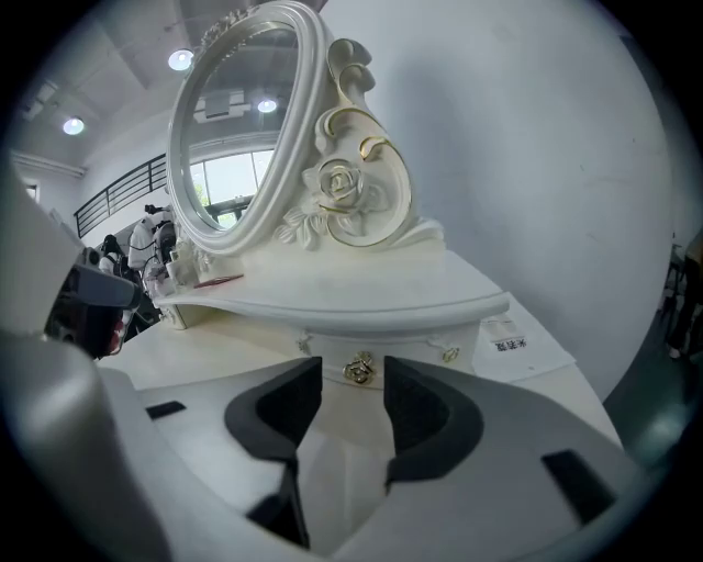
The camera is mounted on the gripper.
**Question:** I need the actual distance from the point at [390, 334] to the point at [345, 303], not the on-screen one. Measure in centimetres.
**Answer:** Estimated: 3.5 centimetres.

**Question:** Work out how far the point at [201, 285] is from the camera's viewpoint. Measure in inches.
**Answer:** 10.6 inches from the camera.

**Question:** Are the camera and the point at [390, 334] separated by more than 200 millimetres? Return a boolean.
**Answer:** false

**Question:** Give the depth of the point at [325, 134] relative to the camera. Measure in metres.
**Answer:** Looks like 0.170 metres.

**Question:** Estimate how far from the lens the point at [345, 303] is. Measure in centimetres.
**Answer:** 10.8 centimetres or so.

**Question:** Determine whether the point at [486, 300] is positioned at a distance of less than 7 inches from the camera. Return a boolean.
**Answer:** true

